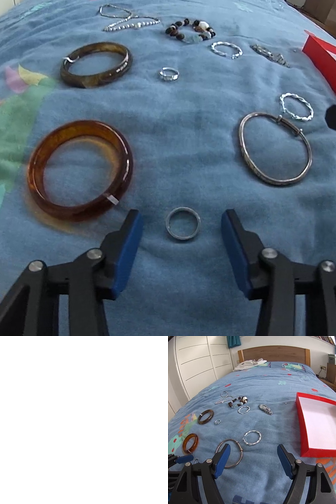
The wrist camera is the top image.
Q1. What is the true 3D distance from point column 301, row 5 to point column 83, row 7? Tell me briefly.
A1. About 206 cm.

Q2. I'd like the distance from the camera to point column 222, row 46. Tell me briefly.
A2. 22 cm.

Q3. Point column 331, row 72 closer than 40 cm to the lens?
A3. yes

Q4. Estimate the distance from the camera to point column 194, row 37. Tell me briefly.
A4. Roughly 22 cm from the viewpoint.

Q5. Depth-wise, which is further back, point column 183, row 164 or point column 83, row 7? Tell me briefly.
A5. That would be point column 83, row 7.

Q6. checking depth order, point column 232, row 314 or point column 301, row 5 nearer the camera? Tell me briefly.
A6. The nearer one is point column 232, row 314.

